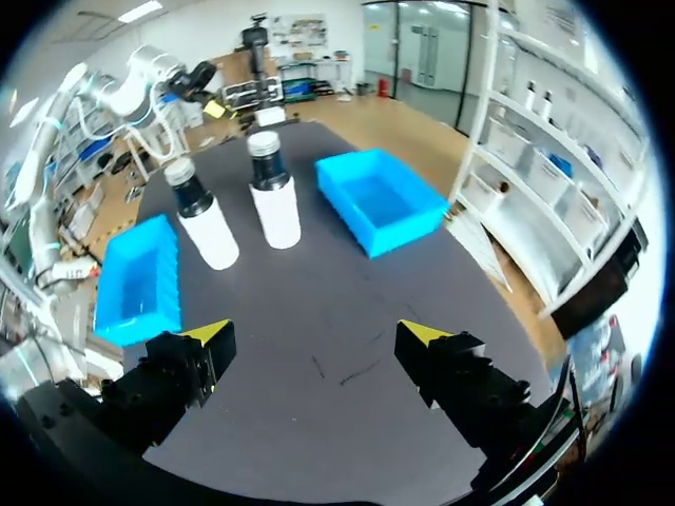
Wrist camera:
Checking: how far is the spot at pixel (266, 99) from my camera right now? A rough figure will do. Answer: 210 centimetres
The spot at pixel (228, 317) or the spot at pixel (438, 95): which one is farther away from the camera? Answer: The spot at pixel (438, 95)
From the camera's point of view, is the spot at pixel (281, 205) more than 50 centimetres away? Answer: No
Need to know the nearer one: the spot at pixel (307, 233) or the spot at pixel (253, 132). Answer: The spot at pixel (307, 233)
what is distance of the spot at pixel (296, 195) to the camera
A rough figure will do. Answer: 49 centimetres
